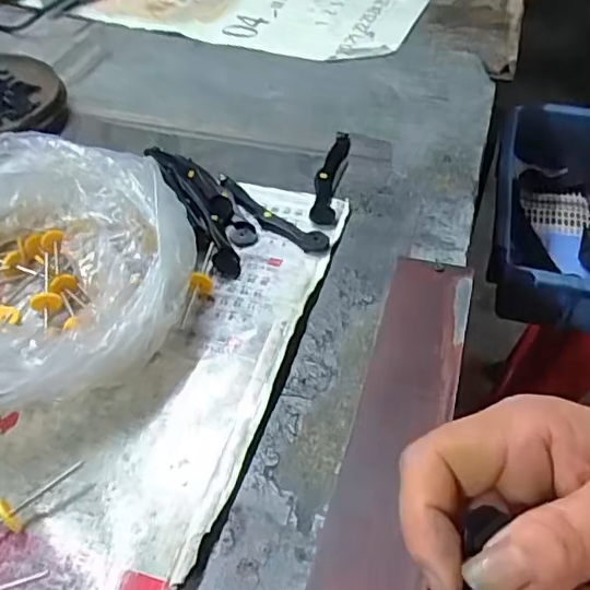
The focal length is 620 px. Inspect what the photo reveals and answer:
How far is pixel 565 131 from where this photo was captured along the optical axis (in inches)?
27.13

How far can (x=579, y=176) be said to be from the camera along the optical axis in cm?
70.8

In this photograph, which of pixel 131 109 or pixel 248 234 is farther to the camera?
pixel 131 109

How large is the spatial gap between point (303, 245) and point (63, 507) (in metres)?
0.209

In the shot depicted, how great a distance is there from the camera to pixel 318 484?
29.8cm

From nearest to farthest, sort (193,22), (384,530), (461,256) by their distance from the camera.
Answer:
1. (384,530)
2. (461,256)
3. (193,22)

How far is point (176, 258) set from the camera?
346 mm

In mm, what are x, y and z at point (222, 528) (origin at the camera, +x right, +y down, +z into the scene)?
(-33, 107, 283)

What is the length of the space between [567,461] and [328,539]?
0.122 meters

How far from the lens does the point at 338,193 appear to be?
1.468ft

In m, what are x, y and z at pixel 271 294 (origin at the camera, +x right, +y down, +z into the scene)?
(-0.014, 0.000, 0.378)

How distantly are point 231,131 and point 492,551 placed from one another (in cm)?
40.1

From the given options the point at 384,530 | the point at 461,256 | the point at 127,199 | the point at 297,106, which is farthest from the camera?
the point at 297,106

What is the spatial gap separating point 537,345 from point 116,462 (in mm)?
450

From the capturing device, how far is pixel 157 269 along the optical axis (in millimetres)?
334

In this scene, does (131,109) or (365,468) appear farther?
(131,109)

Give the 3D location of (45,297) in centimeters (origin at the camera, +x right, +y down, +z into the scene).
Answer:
(-14.5, 0.2, 35.8)

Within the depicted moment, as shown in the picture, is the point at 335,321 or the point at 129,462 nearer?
the point at 129,462

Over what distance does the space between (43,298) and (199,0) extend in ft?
1.544

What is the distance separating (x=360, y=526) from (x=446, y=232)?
212 millimetres

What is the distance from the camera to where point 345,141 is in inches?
19.11

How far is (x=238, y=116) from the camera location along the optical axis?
52.1 cm

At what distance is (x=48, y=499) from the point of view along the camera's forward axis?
0.966 ft
